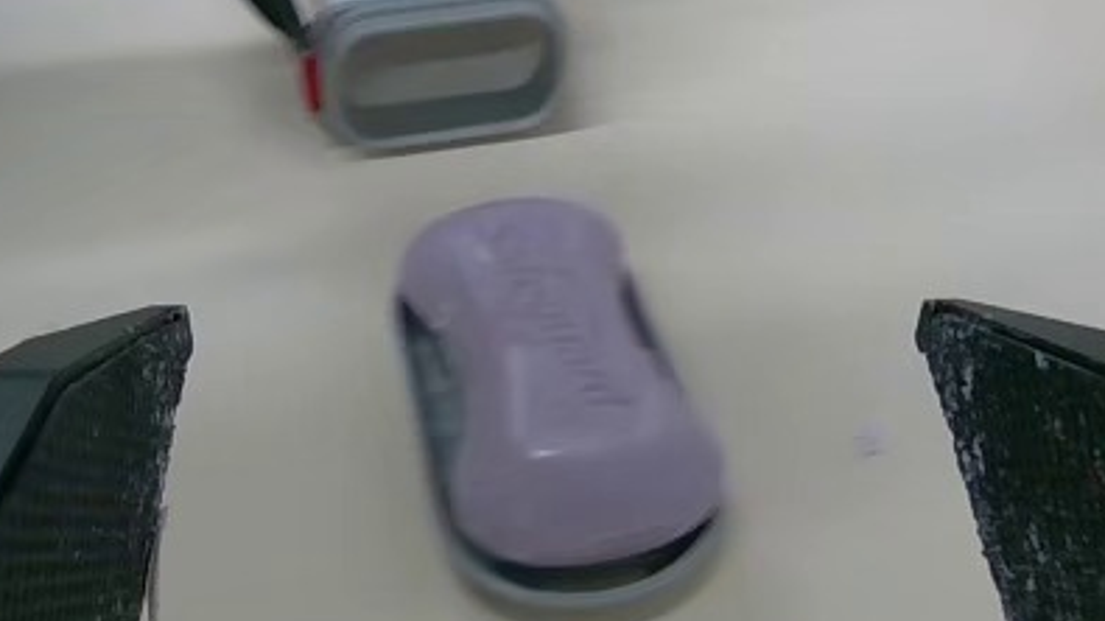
Looking through the camera, the purple soap bar is about 18.7cm away.
The purple soap bar is approximately 4.8cm in width.
